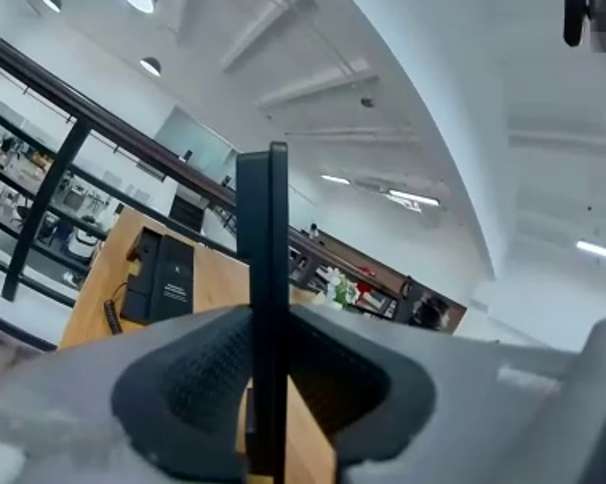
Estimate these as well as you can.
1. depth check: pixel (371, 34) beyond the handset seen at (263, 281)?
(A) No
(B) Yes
B
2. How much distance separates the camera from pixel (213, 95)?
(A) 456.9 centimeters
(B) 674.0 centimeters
A
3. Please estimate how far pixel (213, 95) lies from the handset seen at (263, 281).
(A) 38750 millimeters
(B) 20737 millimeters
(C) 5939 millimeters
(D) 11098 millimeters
C
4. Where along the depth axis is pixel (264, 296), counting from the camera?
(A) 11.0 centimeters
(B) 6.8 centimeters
A
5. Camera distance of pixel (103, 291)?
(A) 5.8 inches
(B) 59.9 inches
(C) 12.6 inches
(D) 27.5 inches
C
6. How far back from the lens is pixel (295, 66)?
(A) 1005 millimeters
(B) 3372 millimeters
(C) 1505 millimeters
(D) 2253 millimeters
B
